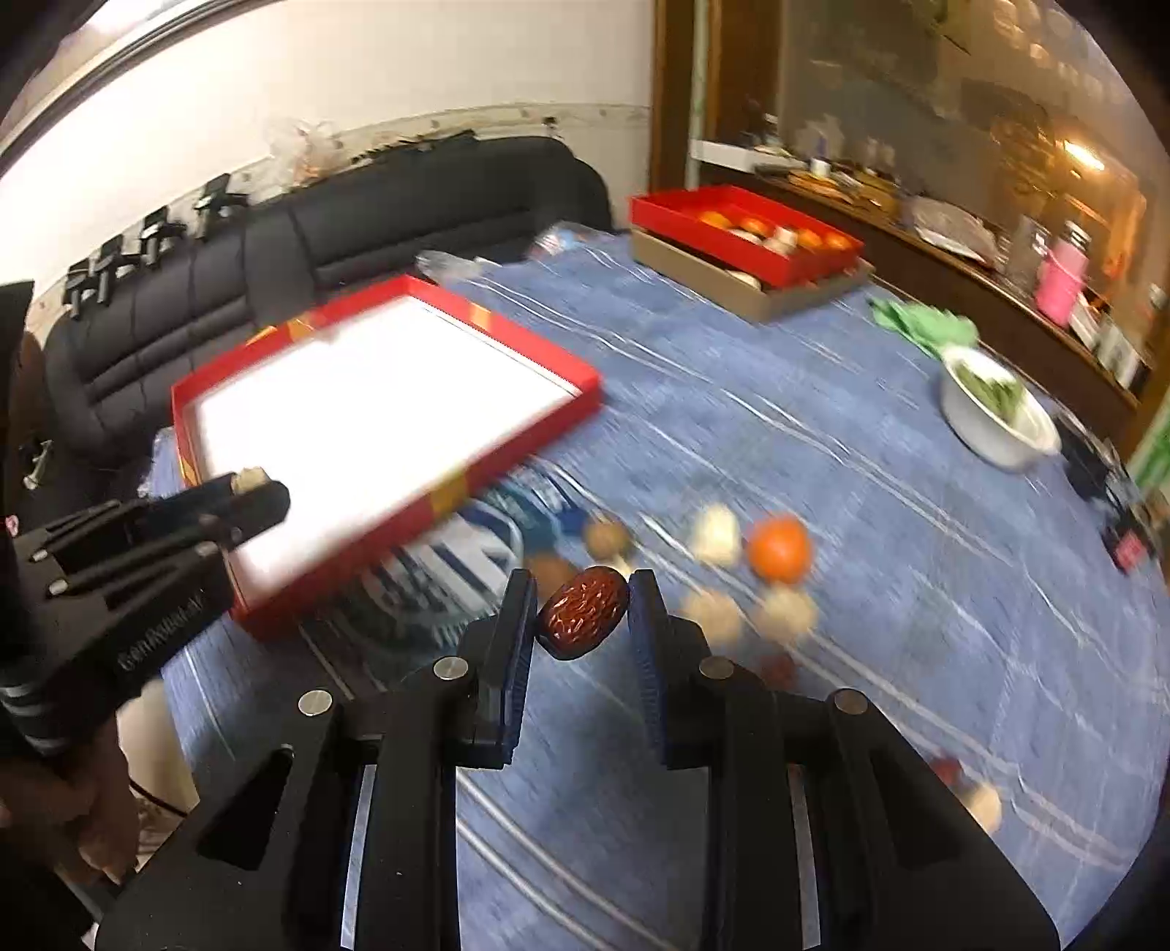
Horizontal position check: is the green cloth at (924, 322) right or left of the wrinkled dark red date in the image?
(A) left
(B) right
B
To reach the wrinkled dark red date, which is stationary, would the green cloth at (924, 322) move closer to the camera or farther from the camera?
(A) closer
(B) farther
A
Which way, up or down in the image, would the wrinkled dark red date have to slide to end up at the green cloth at (924, 322)?
(A) down
(B) up
B
Would the wrinkled dark red date be narrow enough for fingers opened to 4 centimeters?
(A) No
(B) Yes
B
